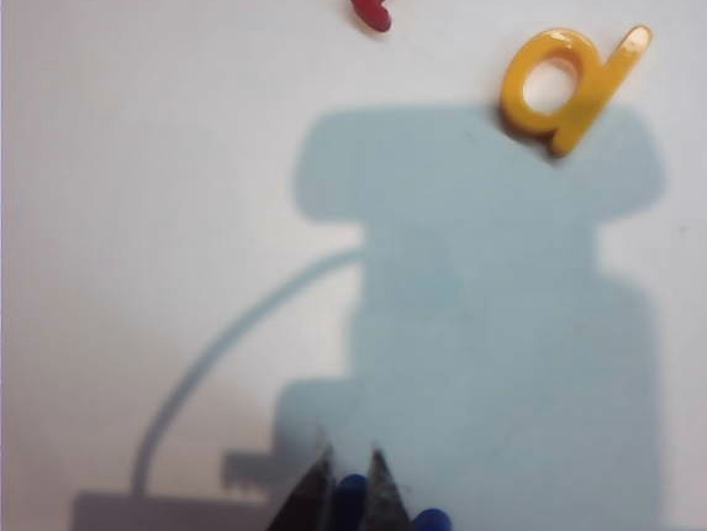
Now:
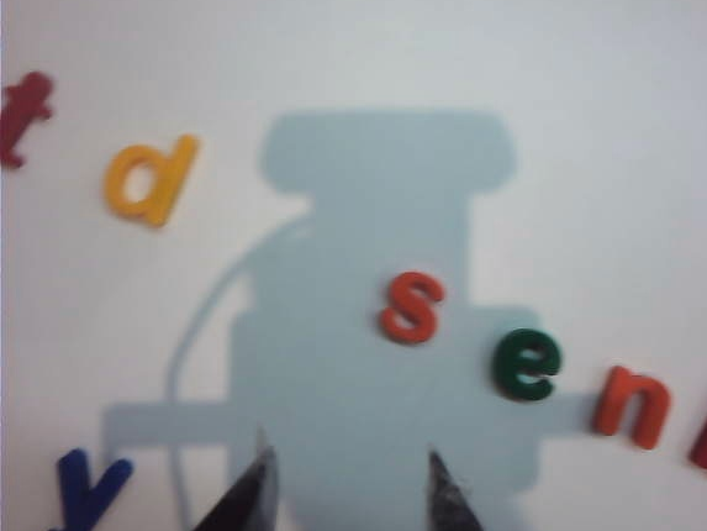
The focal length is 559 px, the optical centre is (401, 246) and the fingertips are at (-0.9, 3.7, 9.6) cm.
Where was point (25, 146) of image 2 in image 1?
[394, 4]
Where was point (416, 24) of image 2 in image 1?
out of view
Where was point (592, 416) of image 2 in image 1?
out of view
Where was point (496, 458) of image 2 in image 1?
out of view
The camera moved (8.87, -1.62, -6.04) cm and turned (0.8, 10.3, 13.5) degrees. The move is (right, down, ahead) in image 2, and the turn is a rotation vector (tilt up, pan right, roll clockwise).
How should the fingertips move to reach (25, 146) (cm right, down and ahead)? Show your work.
Same point in image 1: (394, 4)
Lens distortion: small
Corrected for the turn = (394, 4) rotated by (-0.8, -10.3, -13.5) degrees = (236, 27)
Disparity in x = 236 - 25 = 211 px
Pixels from centre = 236 - 401 = -165 px
Depth = (focal length * move right - pixels from centre * move ahead) / disparity = (559 * 8.87 - (-165) * (-6.04)) / 211 = (4958.33 - 996.6) / 211 = 3961.73 / 211 = 18.8 cm
Right of the camera = (x - centre x) * depth / focal length = (25 - 401) * 18.8 / 559 = -12.6 cm
Down from the camera = (y - centre y) * depth / focal length = (146 - 246) * 18.8 / 559 = -3.4 cm
Offset = (right, down, depth) - fingertips = (-12.6, -3.4, 18.8) - (-0.9, 3.7, 9.6) = (-11.7, -7.1, 9.2) cm
Is that point where the fingertips would close? no
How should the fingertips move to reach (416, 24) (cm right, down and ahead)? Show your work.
Same point in image 1: out of view, so can't triangulate
Estimated depth ~ 19.6 cm
Right of the camera = (x - centre x) * depth / focal length = (416 - 401) * 19.6 / 559 = 0.5 cm
Down from the camera = (y - centre y) * depth / focal length = (24 - 246) * 19.6 / 559 = -7.8 cm
Offset = (right, down, depth) - fingertips = (0.5, -7.8, 19.6) - (-0.9, 3.7, 9.6) = (1.4, -11.5, 10.0) cm
Is that point where the fingertips would close? no
